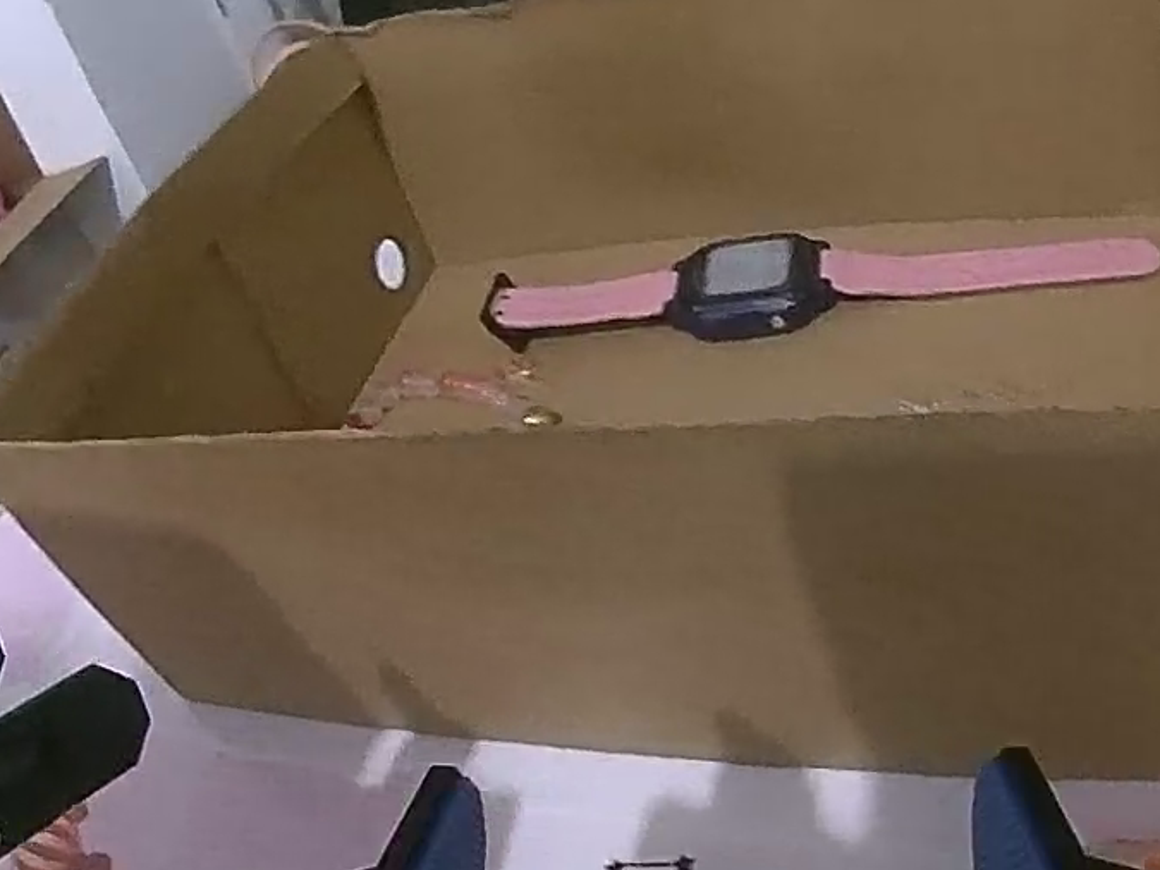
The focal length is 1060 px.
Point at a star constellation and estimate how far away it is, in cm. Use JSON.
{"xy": [679, 865], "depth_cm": 23.0}
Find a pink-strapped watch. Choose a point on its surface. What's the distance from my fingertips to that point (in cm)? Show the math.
Where the fingertips would meet: at (723, 820), depth ≈ 12.9 cm
Pink-strapped watch: at (765, 284), depth ≈ 33.0 cm
Forward = object depth − fingertip depth = 33.0 − 12.9 = 20.1 cm
Right of the fingertips ≈ 1.5 cm
Down from the fingertips ≈ -11.4 cm
Total distance = √(forward² + right² + down²) = √(20.1² + 1.5² + (-11.4)²) = 23.2 cm
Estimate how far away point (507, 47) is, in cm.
33.8
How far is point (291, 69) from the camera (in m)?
0.322
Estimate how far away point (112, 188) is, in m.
1.193
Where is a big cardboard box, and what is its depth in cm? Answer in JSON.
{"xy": [1080, 525], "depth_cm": 15.0}
